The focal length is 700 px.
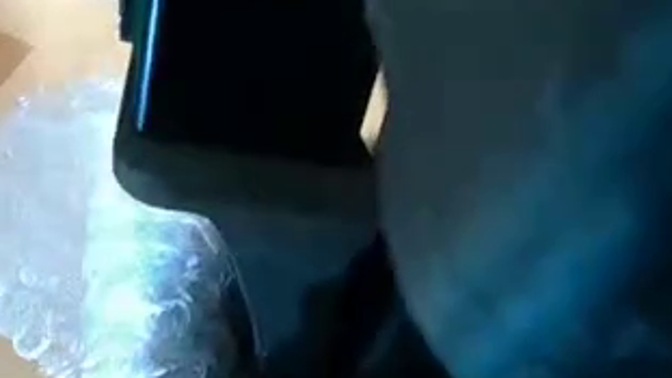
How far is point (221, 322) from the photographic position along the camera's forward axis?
0.112 meters

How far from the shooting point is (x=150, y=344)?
0.357 ft

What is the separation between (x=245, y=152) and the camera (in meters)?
0.088

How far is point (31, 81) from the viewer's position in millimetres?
254

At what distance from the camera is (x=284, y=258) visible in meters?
0.093

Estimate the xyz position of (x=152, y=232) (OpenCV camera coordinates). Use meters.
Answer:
(-0.030, 0.007, 0.116)

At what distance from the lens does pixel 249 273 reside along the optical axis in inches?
3.78

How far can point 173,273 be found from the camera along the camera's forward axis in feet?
0.370

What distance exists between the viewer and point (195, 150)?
8.6 centimetres

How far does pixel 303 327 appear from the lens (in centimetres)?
10.2
